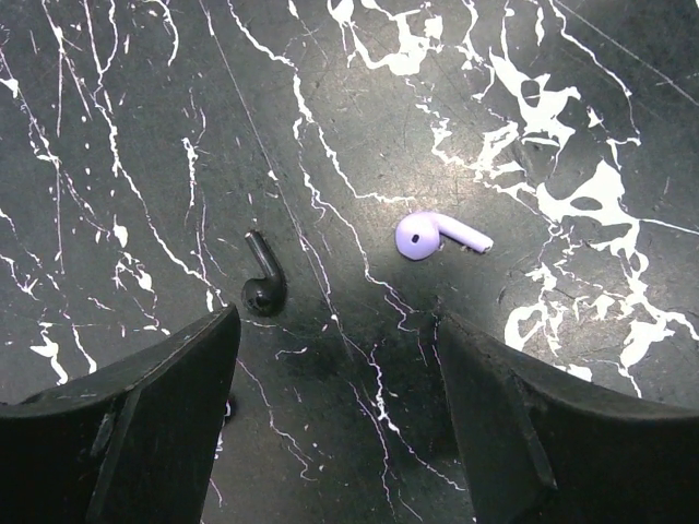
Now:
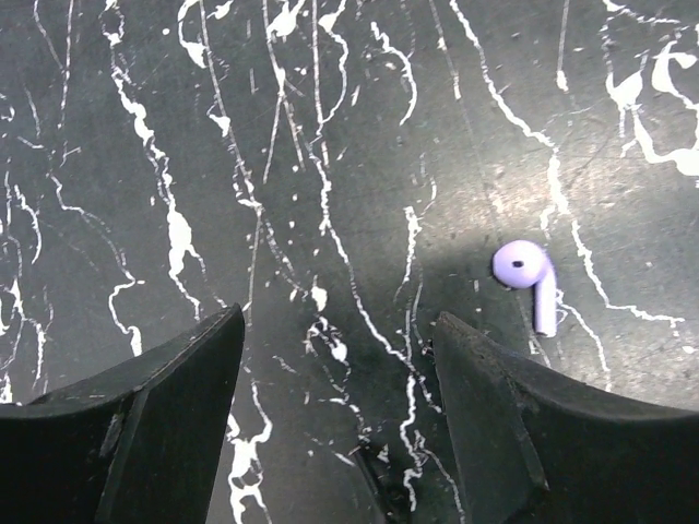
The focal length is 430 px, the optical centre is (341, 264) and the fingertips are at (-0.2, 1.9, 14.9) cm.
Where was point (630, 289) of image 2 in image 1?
[371, 179]
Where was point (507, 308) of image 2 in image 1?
[278, 213]
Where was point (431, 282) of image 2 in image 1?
[213, 202]
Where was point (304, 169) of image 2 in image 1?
[91, 118]
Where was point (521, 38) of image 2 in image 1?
out of view
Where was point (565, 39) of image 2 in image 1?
out of view
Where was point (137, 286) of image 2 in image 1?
out of view
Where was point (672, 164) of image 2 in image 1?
[386, 67]
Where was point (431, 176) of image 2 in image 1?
[200, 107]
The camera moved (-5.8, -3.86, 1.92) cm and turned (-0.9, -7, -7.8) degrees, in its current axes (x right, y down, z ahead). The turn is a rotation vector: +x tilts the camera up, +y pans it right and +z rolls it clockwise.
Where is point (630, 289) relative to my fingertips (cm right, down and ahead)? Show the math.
Match in image 1: (371, 179)
Lens distortion: small
Without the rotation = (371, 179) rotated by (0.9, 7, 7.8) degrees = (437, 179)
Disparity in x = 437 - 630 = -193 px
Pixels from centre = 437 - 341 = 96 px
Depth = (focal length * move right - pixels from centre * move ahead) / disparity = (430 * (-5.8) - 96 * 1.92) / (-193) = (-2494 - 184.32) / (-193) = -2678.32 / (-193) = 13.9 cm
Right of the camera = (x - centre x) * depth / focal length = (630 - 341) * 13.9 / 430 = 9.3 cm
Down from the camera = (y - centre y) * depth / focal length = (289 - 264) * 13.9 / 430 = 0.8 cm
Offset = (right, down, depth) - fingertips = (9.3, 0.8, 13.9) - (-0.2, 1.9, 14.9) = (9.5, -1.1, -1.0) cm
Is that point where the fingertips would close? no
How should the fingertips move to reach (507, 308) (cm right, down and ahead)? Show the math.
Match in image 1: (278, 213)
Lens distortion: small
Without the rotation = (278, 213) rotated by (0.9, 7, 7.8) degrees = (339, 202)
Disparity in x = 339 - 507 = -168 px
Pixels from centre = 339 - 341 = -2 px
Depth = (focal length * move right - pixels from centre * move ahead) / disparity = (430 * (-5.8) - (-2) * 1.92) / (-168) = (-2494 - (-3.84)) / (-168) = -2490.16 / (-168) = 14.8 cm
Right of the camera = (x - centre x) * depth / focal length = (507 - 341) * 14.8 / 430 = 5.7 cm
Down from the camera = (y - centre y) * depth / focal length = (308 - 264) * 14.8 / 430 = 1.5 cm
Offset = (right, down, depth) - fingertips = (5.7, 1.5, 14.8) - (-0.2, 1.9, 14.9) = (5.9, -0.4, -0.1) cm
Is that point where the fingertips would close? no
